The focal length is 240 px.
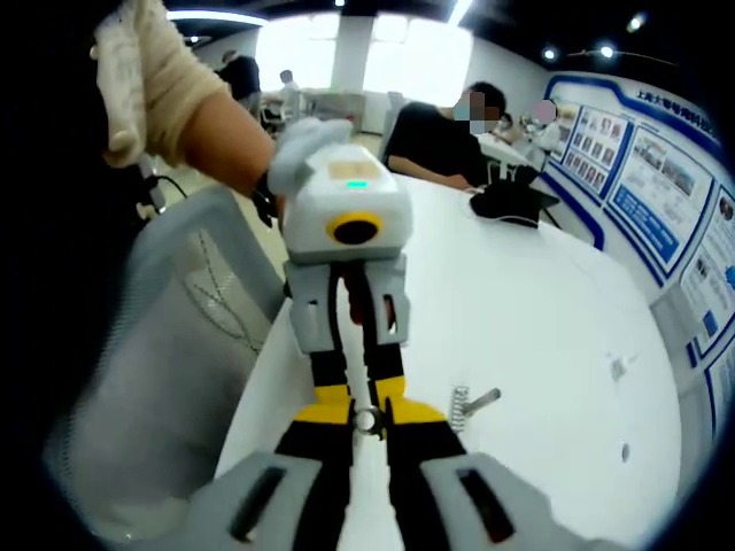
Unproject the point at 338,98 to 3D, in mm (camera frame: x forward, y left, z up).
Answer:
(3360, 592, 3321)

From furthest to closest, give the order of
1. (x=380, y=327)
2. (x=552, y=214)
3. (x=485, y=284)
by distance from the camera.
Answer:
(x=552, y=214) > (x=485, y=284) > (x=380, y=327)

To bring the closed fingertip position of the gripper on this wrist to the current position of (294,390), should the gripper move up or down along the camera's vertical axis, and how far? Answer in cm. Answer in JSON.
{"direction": "down", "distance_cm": 4.5}

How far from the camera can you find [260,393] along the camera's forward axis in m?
0.207

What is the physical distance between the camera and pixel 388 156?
3.329 feet

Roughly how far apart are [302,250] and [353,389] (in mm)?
157

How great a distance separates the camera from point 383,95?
328.0cm

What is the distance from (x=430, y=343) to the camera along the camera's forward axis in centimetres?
27.7

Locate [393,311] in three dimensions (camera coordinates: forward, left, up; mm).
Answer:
(160, -15, -18)

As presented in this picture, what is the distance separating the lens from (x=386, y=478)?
16.8 centimetres

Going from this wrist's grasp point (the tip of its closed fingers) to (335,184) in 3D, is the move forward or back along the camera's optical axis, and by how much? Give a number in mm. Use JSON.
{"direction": "back", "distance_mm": 20}

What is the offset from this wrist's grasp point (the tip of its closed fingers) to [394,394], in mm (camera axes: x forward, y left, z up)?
(17, -11, -9)

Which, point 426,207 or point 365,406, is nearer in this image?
point 365,406

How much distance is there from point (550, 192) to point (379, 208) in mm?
3931

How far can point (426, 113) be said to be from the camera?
2.872ft

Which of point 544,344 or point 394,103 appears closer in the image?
point 544,344

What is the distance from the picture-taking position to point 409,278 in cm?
34.9

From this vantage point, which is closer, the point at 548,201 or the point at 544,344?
the point at 544,344

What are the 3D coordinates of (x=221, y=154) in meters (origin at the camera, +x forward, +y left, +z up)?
(0.187, 0.154, 0.133)

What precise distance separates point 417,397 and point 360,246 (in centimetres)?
17.4

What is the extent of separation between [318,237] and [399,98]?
89.68 inches

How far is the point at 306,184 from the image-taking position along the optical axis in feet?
0.354

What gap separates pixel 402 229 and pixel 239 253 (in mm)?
192

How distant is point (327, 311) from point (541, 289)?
42.0cm

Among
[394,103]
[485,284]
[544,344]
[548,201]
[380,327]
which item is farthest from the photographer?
[394,103]

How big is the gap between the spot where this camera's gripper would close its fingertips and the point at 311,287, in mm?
78

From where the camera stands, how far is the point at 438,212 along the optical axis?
0.503 meters
